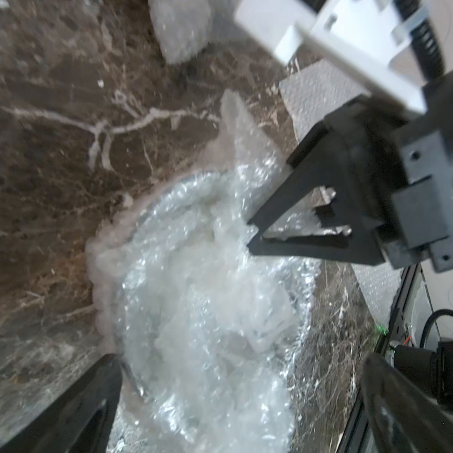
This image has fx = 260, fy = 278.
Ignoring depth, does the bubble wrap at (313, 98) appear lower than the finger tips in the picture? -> No
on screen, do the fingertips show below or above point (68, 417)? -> Above
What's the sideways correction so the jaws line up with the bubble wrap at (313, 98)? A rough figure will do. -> 103 mm right
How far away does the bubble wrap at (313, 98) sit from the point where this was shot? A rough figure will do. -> 368 mm
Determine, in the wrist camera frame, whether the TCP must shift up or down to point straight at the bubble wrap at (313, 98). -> Up
